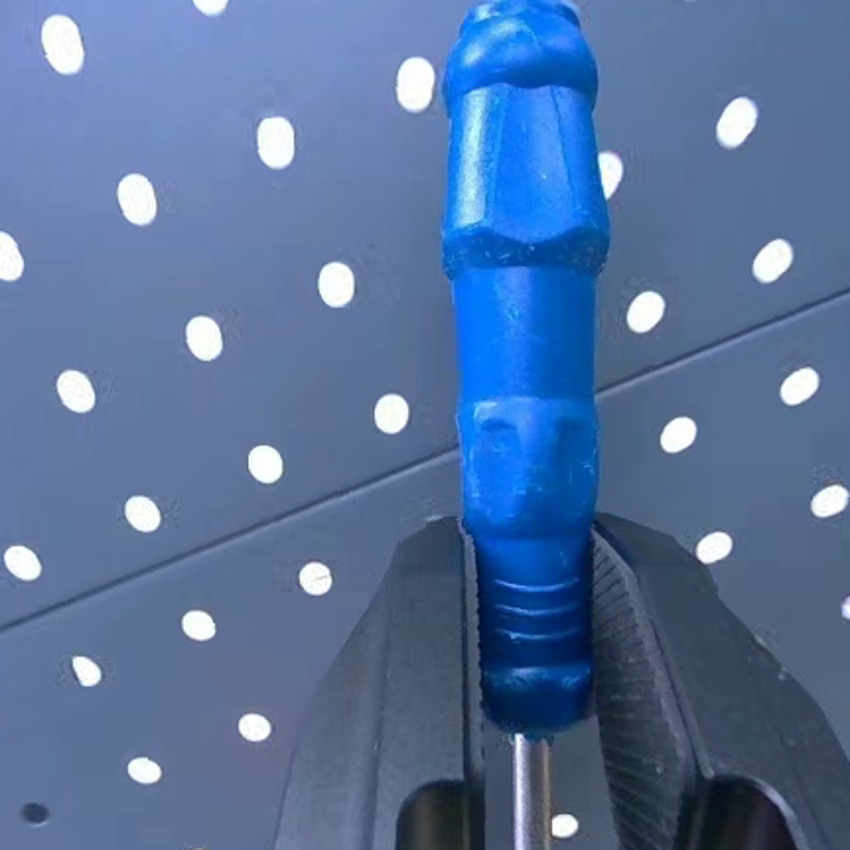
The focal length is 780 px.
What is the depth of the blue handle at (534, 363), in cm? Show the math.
Actual size ≈ 1.5 cm
Edges: (460, 363), (592, 363)
Size in the image = 592 − 460 = 132 px
Distance from the camera = focal length × actual size / size in the image = 780 × 1.5 / 132 = 8.9 cm
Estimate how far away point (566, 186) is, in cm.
8.4
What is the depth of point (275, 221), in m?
0.130
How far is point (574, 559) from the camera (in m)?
0.089
